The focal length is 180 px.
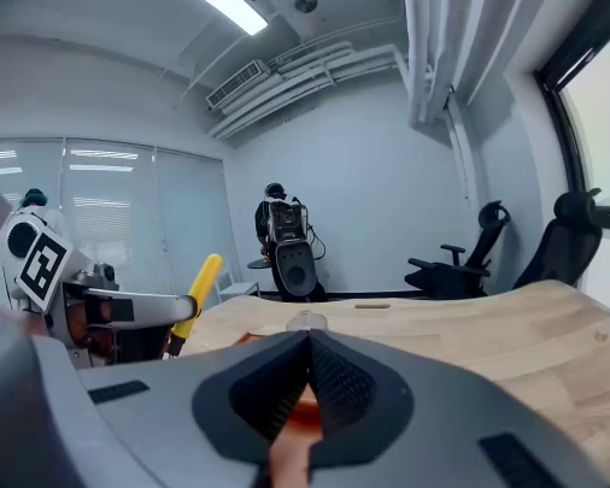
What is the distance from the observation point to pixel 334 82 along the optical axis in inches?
66.67

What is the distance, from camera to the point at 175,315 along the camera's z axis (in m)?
0.139

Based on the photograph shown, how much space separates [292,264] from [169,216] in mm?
1712

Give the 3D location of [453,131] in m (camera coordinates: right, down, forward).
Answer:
(1.318, -0.993, 1.184)

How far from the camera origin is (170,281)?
6.181 feet

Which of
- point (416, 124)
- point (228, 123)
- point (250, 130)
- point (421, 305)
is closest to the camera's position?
point (421, 305)

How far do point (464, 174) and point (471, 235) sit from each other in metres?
0.530

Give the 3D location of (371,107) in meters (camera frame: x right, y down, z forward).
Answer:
(0.794, -1.627, 1.796)

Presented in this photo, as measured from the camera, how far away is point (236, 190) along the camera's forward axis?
2.756 meters

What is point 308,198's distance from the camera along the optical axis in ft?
7.496

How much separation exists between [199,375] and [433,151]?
232.2cm

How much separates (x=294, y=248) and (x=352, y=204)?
99.6 centimetres

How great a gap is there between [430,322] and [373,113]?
2288 mm

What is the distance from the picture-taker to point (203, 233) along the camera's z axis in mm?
2332

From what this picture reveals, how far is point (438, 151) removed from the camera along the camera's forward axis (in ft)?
5.095

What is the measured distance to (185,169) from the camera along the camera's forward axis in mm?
2115

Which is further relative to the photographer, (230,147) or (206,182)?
(230,147)

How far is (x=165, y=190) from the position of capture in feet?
6.225

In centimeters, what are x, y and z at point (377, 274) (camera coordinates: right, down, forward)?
(84.4, 35.2, 201.4)

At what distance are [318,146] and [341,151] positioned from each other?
319 mm

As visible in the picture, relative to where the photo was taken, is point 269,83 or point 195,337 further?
point 269,83

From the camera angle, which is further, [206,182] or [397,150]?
[206,182]

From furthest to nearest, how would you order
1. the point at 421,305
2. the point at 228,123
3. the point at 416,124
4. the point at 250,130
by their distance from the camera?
the point at 250,130
the point at 228,123
the point at 416,124
the point at 421,305
